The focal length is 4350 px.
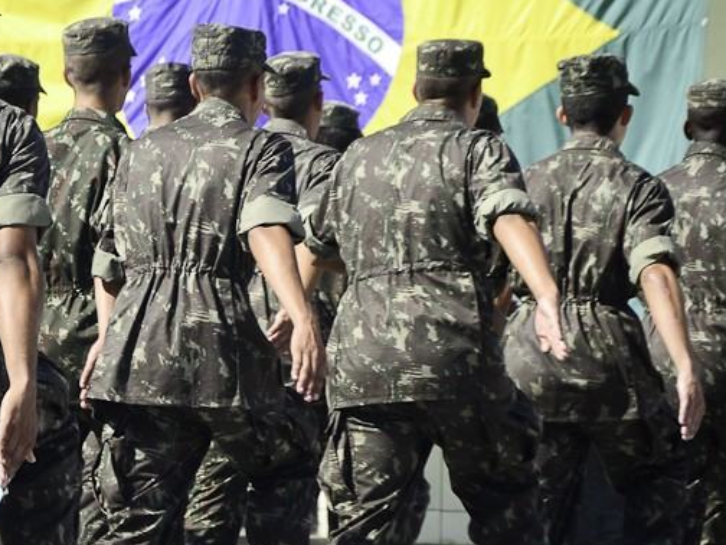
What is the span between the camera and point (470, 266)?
47.9 ft

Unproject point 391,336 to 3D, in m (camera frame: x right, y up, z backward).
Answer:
(0.09, -0.21, -14.53)

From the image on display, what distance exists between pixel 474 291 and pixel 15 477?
5.49ft

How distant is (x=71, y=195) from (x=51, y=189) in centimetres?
9

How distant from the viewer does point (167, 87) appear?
1811 cm

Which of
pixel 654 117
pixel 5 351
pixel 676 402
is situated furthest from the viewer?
pixel 654 117

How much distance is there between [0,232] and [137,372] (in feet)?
8.95

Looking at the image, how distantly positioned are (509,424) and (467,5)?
10.6 m

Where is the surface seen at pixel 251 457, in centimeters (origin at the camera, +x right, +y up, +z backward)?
(-40, -66, -1541)

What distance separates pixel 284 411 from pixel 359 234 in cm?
83

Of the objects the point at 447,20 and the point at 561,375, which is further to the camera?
the point at 447,20

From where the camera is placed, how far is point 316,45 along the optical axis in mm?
25476

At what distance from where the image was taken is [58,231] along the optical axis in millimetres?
17603

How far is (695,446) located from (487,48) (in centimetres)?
724

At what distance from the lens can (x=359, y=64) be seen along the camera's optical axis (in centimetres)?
2526

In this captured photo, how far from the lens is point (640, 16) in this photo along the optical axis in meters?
24.0

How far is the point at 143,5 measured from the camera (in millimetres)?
26049

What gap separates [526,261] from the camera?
13.5 meters

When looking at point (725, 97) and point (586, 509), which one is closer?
point (725, 97)

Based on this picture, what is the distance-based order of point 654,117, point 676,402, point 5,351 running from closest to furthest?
point 5,351 → point 676,402 → point 654,117

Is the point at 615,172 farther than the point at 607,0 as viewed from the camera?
No

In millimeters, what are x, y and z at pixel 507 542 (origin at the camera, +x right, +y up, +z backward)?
(493, -919, -14818)

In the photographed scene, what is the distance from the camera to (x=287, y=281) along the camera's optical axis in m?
14.1
